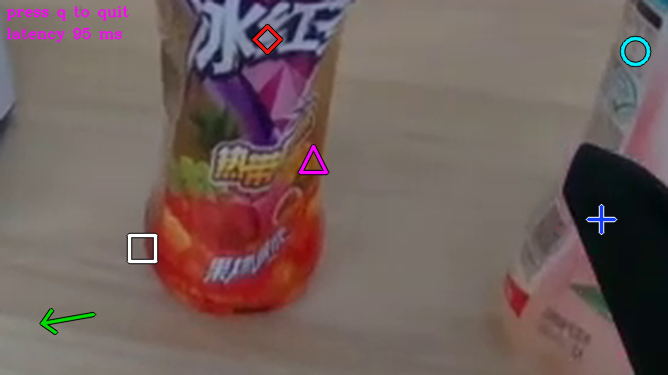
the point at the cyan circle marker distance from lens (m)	0.216
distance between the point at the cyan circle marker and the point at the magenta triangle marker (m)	0.094
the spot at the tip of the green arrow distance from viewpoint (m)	0.275
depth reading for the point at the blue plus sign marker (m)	0.120
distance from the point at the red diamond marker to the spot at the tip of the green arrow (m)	0.147
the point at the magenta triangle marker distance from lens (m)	0.252
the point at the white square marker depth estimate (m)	0.308
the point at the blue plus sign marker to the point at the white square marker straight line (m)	0.222
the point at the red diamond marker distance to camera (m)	0.198
